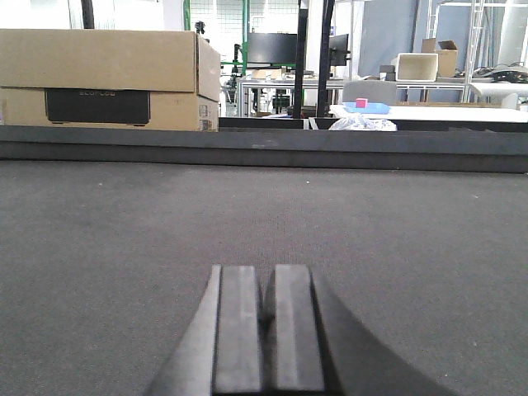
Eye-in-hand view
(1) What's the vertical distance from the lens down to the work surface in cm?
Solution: 23.9 centimetres
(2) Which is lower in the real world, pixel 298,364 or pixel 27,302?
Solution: pixel 27,302
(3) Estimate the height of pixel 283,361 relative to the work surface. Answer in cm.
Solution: 18.1 centimetres
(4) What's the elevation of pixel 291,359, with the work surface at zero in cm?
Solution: 18.1 centimetres
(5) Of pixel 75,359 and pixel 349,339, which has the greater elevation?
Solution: pixel 349,339
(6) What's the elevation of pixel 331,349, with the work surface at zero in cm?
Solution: 18.4 centimetres
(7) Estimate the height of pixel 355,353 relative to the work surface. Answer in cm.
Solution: 18.5 centimetres
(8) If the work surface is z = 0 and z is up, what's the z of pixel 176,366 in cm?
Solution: 18.4 centimetres
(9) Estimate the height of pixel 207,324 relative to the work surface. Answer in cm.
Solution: 18.3 centimetres
